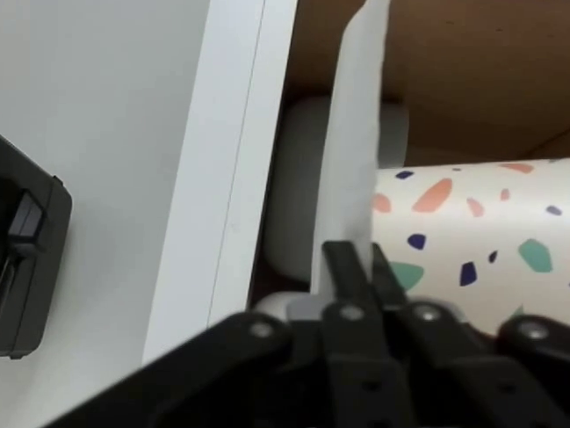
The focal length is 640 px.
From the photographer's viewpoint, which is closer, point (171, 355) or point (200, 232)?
point (171, 355)

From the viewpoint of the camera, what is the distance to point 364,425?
0.292 ft

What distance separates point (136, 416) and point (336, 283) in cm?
6.4

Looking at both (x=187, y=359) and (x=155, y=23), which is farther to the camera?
(x=155, y=23)

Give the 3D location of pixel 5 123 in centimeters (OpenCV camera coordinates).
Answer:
(-31.6, -10.2, 70.4)

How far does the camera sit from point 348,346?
11.5 centimetres

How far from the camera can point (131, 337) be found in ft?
2.223

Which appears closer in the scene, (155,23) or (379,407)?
(379,407)

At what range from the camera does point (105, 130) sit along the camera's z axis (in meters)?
0.709

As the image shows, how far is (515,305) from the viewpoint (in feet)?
0.649

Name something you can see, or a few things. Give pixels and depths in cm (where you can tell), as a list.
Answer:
- top wall cabinet (508, 60): 45.8 cm
- cup (521, 244)
- paper towel (349, 130): 18.1 cm

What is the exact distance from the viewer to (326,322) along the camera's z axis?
0.125 meters

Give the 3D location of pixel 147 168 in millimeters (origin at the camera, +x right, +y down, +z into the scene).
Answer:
(-154, -51, 706)

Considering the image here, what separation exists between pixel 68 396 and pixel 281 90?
0.461 meters

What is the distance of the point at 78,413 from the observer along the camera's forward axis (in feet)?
0.308

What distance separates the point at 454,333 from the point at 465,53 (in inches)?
14.54

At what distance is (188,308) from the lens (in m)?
0.341

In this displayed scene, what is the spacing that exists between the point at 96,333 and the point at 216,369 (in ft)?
2.001
